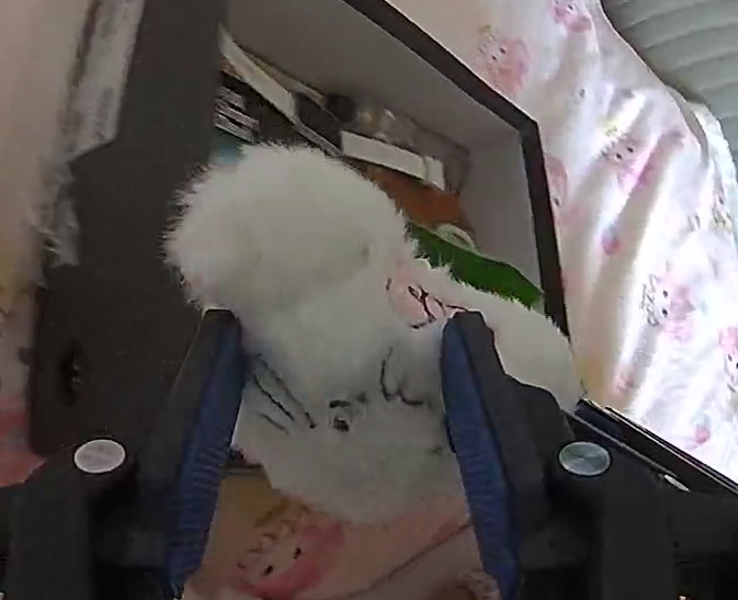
From where the picture was taken, the black box at pixel [124, 213] is about 9 inches away.
In this image, point [383, 110] is behind point [507, 378] by roughly 12 inches.
Point [399, 291] has a depth from the camera of 5 inches.
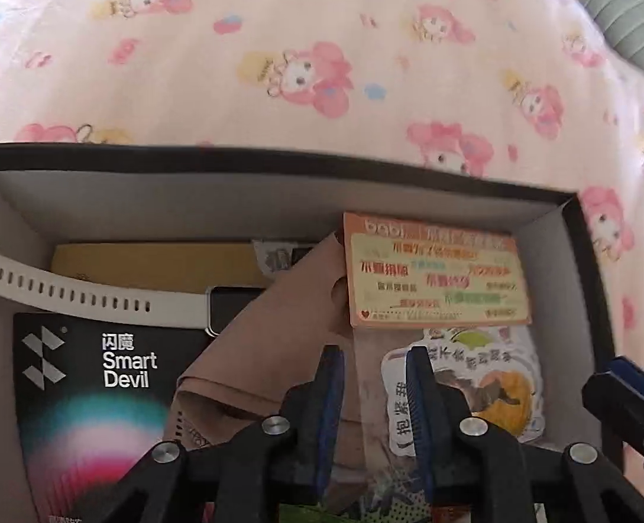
From where the picture was taken, the black card at pixel [91, 382] is about 5 inches away.
In this image, the bed at pixel [269, 10] is behind the white strap at pixel [67, 286] by roughly 6 inches.
The tan cloth at pixel [279, 328] has a depth from the camera of 6 inches.
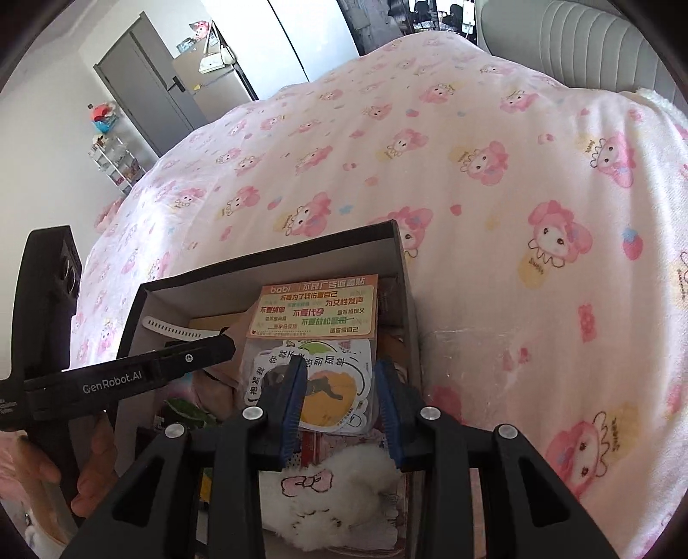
From where the picture was taken, point [452, 333] is about 8 inches away.
In this image, point [344, 195] is behind the white plush at pixel [344, 493] by roughly 9 inches.
Point [371, 377] has a depth from the camera of 7 inches.
